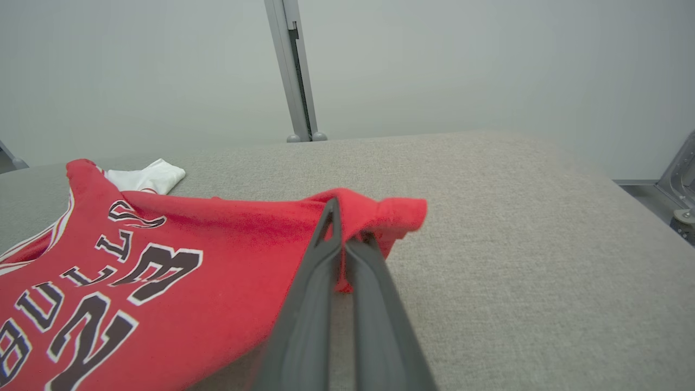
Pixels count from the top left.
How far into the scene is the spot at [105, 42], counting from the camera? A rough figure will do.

581 millimetres

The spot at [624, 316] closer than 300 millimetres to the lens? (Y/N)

Y

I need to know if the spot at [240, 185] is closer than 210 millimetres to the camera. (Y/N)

N

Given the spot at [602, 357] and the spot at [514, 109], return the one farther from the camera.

the spot at [514, 109]

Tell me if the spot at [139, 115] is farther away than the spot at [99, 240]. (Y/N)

Y

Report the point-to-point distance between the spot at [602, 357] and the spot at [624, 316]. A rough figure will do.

37 millimetres

